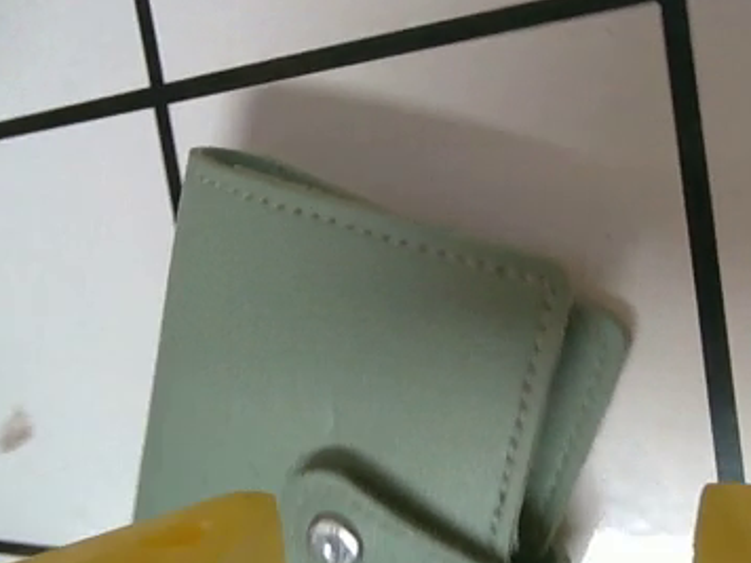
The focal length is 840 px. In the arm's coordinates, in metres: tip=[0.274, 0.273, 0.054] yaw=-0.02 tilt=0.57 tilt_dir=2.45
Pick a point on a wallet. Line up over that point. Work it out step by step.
Wallet: pixel (382, 372)
Spot straight below the gripper: (602, 415)
Gap right in the image ≈ -0.033 m
Gap up in the image ≈ 0.006 m
Image right, in the arm's axes = (cos(yaw), sin(yaw)) = (cos(-0.02), sin(-0.02)) = (1.000, -0.020)
Image up, in the arm's axes = (-sin(yaw), cos(yaw)) = (0.020, 1.000)
Move = gap right · image right + gap up · image up = -0.033 · (1.000, -0.020) + 0.006 · (0.020, 1.000) = (-0.033, 0.007) m
Goal = tip + move = (0.274, 0.273) + (-0.033, 0.007) = (0.241, 0.280) m
Distance to move = √((-0.033)² + 0.007²) = 0.034 m
Lined up before moving (within 0.02 m)? 0.034 ≥ 0.02, so no
